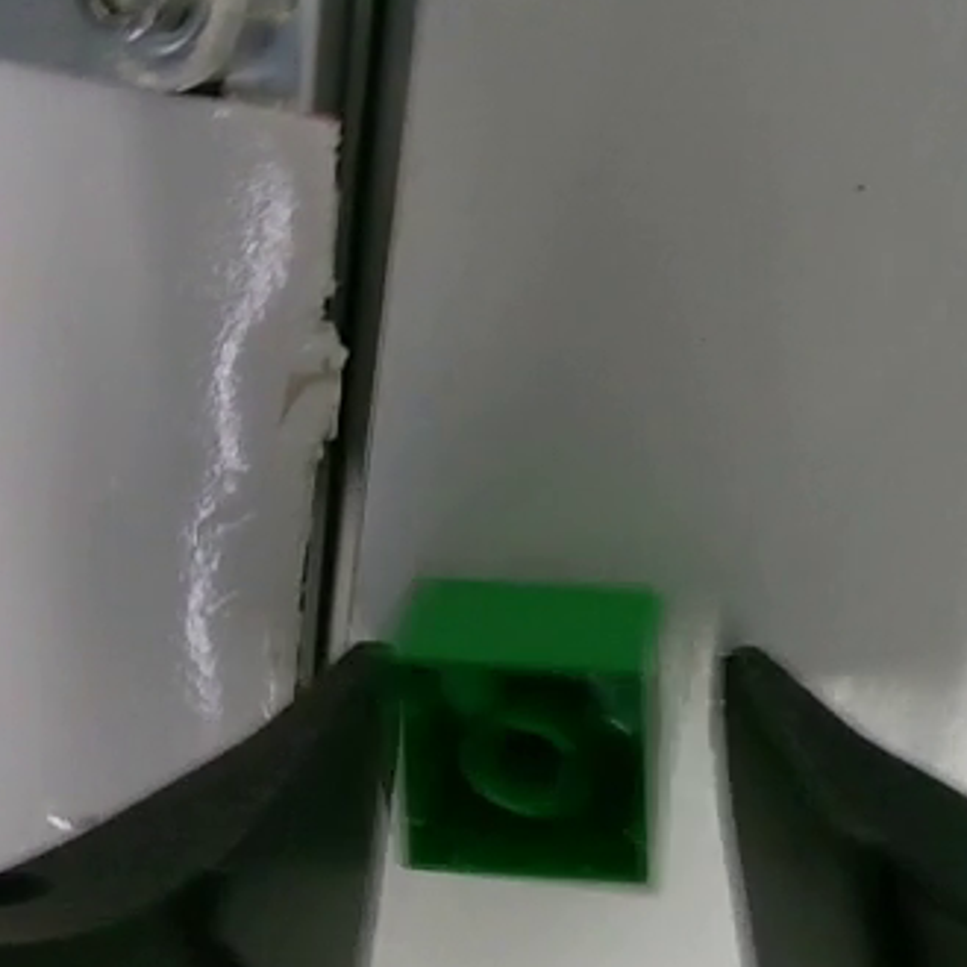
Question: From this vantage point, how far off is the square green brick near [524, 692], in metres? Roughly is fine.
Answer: Roughly 0.13 metres.

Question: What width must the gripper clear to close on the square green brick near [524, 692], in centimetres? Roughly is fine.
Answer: Looks like 3 centimetres.

